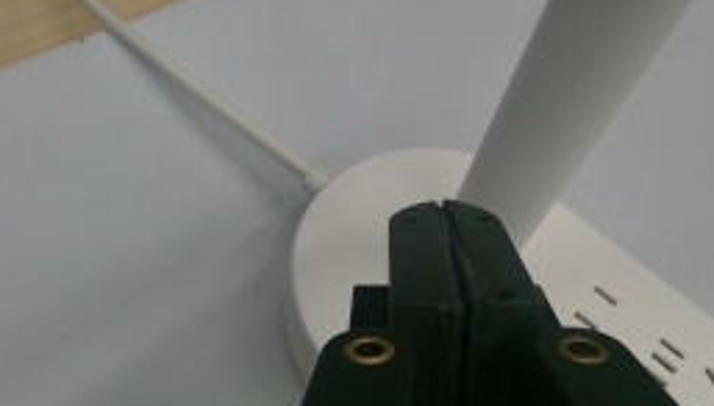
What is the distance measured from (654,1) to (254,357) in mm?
144

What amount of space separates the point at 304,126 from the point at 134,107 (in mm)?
66

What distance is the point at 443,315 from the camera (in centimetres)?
7.8

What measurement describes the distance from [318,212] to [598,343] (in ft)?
0.397

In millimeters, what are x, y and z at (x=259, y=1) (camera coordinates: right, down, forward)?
(-46, -96, 291)

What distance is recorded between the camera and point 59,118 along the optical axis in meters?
0.229

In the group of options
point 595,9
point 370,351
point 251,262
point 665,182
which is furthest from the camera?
point 665,182

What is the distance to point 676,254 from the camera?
23.8cm

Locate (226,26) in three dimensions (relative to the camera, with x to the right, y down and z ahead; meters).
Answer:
(-0.059, -0.080, 0.276)

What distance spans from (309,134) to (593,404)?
19.6 centimetres

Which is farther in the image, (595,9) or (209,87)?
(209,87)

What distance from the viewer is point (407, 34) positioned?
0.965 ft

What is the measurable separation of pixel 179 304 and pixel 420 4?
0.199 m

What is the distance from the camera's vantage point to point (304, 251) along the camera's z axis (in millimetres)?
176

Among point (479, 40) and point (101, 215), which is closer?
point (101, 215)

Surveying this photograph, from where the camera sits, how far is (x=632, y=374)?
2.59 inches

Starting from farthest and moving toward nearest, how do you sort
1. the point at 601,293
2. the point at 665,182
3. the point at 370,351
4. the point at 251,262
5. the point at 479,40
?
the point at 479,40
the point at 665,182
the point at 251,262
the point at 601,293
the point at 370,351

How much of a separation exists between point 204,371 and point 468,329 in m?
0.123

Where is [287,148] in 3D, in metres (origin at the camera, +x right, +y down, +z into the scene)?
(-0.025, -0.019, 0.218)

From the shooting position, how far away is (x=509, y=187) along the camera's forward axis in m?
0.134

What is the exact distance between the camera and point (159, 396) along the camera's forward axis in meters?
0.175

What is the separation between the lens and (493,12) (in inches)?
12.42

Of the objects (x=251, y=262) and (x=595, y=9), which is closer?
(x=595, y=9)
